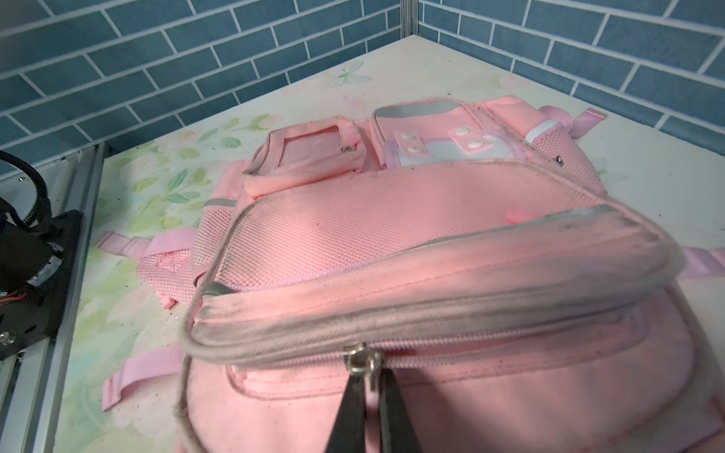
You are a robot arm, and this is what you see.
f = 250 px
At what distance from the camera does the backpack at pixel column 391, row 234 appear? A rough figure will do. The backpack at pixel column 391, row 234 sits about 14 cm away.
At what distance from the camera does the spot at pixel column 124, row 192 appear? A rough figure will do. The spot at pixel column 124, row 192 sits about 41 cm away.
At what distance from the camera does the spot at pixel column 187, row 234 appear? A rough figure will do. The spot at pixel column 187, row 234 sits about 31 cm away.
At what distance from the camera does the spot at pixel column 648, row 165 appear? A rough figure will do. The spot at pixel column 648, row 165 sits about 30 cm away.
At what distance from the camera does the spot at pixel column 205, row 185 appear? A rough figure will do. The spot at pixel column 205, row 185 sits about 39 cm away.
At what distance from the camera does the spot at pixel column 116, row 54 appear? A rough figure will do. The spot at pixel column 116, row 54 sits about 45 cm away.
